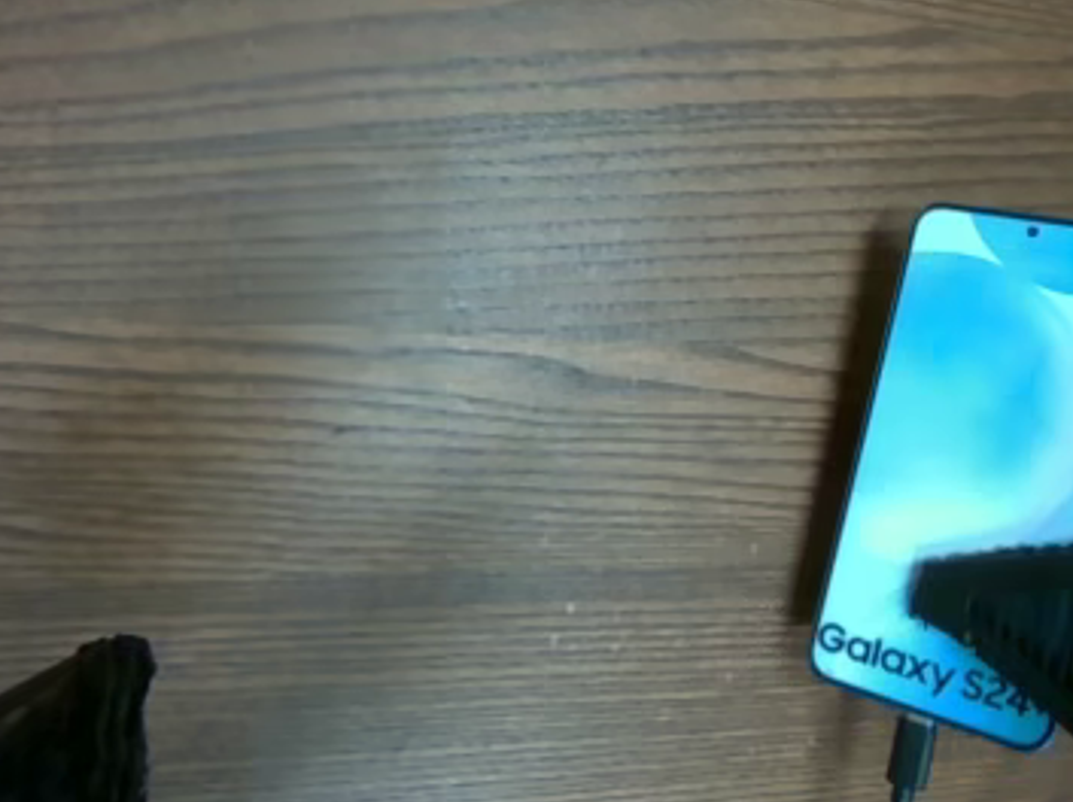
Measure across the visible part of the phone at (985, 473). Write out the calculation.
Physical size ≈ 15.7 cm
Opposite edges: (927, 716), (1046, 220)
Size in pixels = √((1046 - 927)² + (716 - 220)²) = 510 px
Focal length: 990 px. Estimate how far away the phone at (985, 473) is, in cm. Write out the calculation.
Distance = focal length · physical size / size in pixels = 990 · 15.7 / 510 = 30.5 cm
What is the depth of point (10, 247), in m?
0.265
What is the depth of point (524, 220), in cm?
30.9
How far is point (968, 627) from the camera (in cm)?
28.5
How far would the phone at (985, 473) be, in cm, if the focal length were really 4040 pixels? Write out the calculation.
Distance = focal length · physical size / size in pixels = 4040 · 15.7 / 510 = 124.4 cm
